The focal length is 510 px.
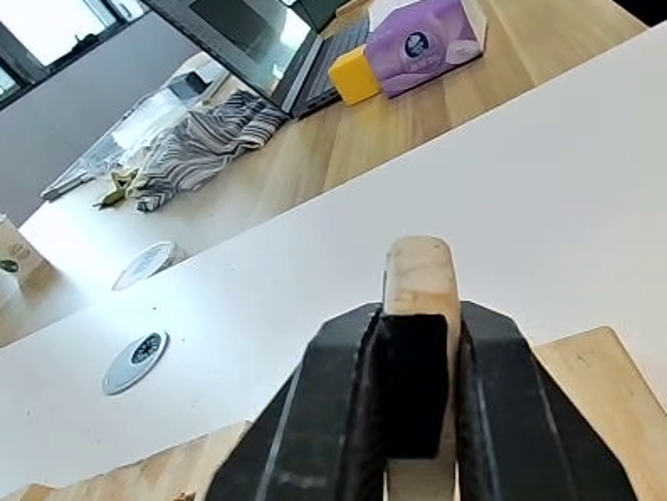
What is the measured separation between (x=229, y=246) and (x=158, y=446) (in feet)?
0.69

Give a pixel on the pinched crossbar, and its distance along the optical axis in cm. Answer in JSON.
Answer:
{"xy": [422, 279], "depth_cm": 8.7}

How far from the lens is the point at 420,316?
78 millimetres

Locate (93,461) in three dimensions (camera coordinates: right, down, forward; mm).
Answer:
(-153, 137, 343)

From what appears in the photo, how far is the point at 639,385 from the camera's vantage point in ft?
0.49

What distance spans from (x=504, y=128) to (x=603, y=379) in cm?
24.8

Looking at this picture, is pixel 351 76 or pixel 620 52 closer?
pixel 620 52

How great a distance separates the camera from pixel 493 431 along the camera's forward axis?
0.197 ft

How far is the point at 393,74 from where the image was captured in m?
0.57

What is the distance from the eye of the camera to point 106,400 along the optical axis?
396mm

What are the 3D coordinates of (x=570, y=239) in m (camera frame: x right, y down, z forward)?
(0.121, -0.006, 0.248)

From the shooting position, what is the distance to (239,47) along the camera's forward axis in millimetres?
787

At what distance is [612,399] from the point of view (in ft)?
0.50

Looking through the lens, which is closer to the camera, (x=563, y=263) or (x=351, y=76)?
(x=563, y=263)

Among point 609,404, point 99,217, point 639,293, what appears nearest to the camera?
point 609,404

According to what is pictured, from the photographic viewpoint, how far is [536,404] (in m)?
0.06

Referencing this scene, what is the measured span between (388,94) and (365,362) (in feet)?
1.79

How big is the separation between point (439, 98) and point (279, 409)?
488 mm
